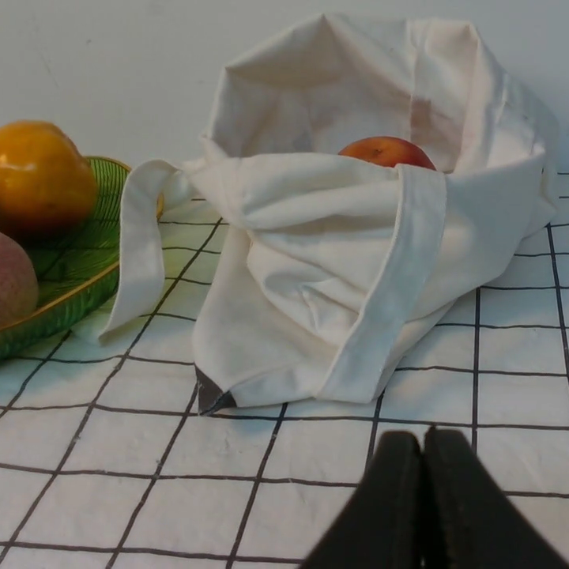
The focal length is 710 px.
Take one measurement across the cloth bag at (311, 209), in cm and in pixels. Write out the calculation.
True size ≈ 20.3 cm
Edges: (215, 104), (424, 334)
Size in pixels = √((424 - 215)² + (334 - 104)²) = 311 px
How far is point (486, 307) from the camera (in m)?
0.444
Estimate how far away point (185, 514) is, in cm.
31.7
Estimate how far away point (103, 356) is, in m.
0.407
